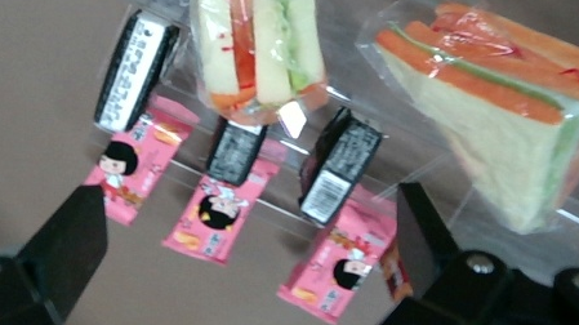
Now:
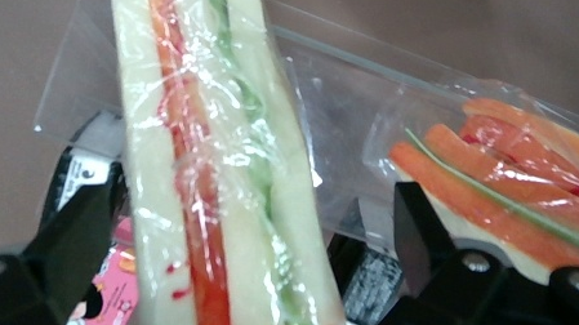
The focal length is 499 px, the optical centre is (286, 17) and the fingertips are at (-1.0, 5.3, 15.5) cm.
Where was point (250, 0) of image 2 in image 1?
out of view
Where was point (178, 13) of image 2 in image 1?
out of view
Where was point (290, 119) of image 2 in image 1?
out of view
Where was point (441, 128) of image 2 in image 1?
[417, 23]
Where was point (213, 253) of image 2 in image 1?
[247, 34]
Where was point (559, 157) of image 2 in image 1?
[493, 32]
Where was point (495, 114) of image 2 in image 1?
[457, 10]
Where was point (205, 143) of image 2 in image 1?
out of view
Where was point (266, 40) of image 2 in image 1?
out of view
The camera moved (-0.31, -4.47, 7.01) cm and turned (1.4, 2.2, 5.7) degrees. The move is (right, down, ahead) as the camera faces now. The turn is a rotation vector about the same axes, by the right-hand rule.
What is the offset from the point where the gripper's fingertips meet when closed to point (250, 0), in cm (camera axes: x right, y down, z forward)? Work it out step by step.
Match in image 1: out of view, so can't triangulate
Depth by eye ≈ 16.9 cm
Right of the camera = (x - centre x) * depth / focal length = (250 - 286) * 16.9 / 499 = -1.2 cm
Down from the camera = (y - centre y) * depth / focal length = (0 - 17) * 16.9 / 499 = -0.6 cm
Offset = (right, down, depth) - fingertips = (-1.2, -0.6, 16.9) - (-1.0, 5.3, 15.5) = (-0.2, -5.9, 1.4) cm
Would closing now pinch that exact spot? no
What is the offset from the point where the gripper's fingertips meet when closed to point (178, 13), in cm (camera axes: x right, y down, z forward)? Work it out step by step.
Match in image 1: out of view, so can't triangulate
Depth by eye ≈ 16.3 cm
Right of the camera = (x - centre x) * depth / focal length = (178 - 286) * 16.3 / 499 = -3.5 cm
Down from the camera = (y - centre y) * depth / focal length = (13 - 17) * 16.3 / 499 = -0.1 cm
Offset = (right, down, depth) - fingertips = (-3.5, -0.1, 16.3) - (-1.0, 5.3, 15.5) = (-2.5, -5.4, 0.8) cm
Would closing now pinch that exact spot? no
